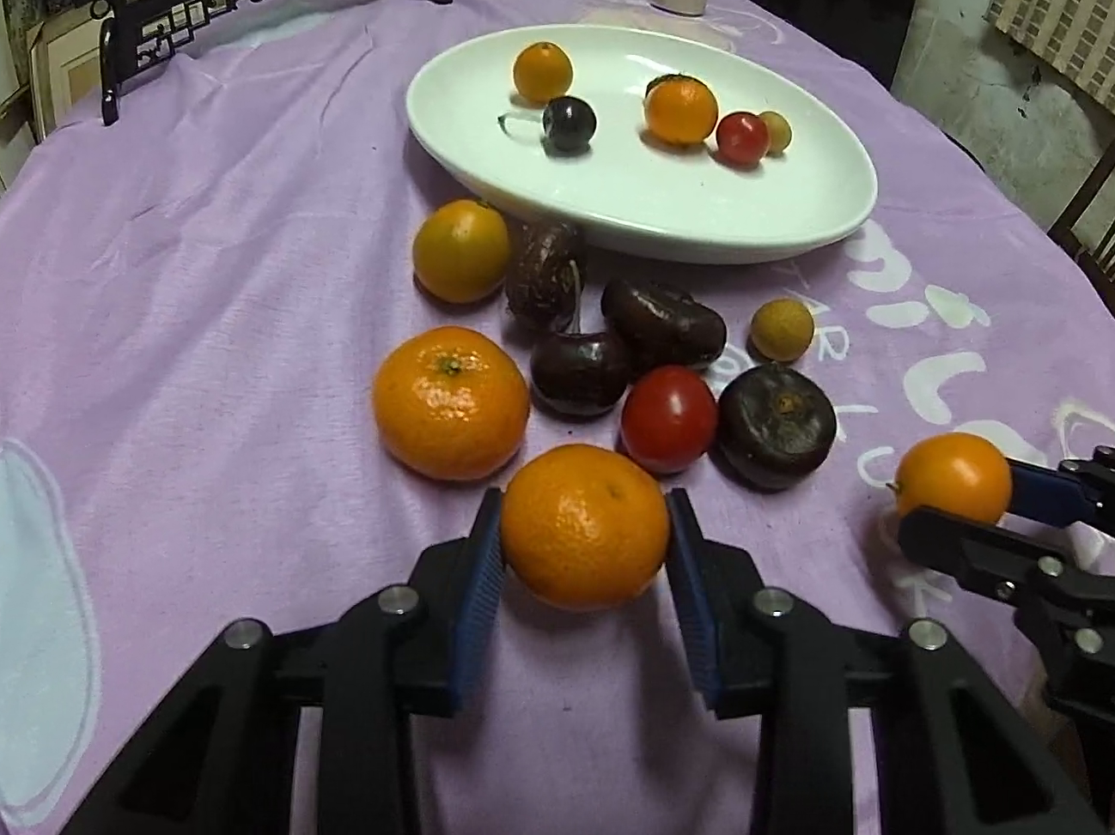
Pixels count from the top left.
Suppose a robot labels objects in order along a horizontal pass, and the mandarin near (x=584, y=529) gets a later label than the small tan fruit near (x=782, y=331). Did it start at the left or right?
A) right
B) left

A

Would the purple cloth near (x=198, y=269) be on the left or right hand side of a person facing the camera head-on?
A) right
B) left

A

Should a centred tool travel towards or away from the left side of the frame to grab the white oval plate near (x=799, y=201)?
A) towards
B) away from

B

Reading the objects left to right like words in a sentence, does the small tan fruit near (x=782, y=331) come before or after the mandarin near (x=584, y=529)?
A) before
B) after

B

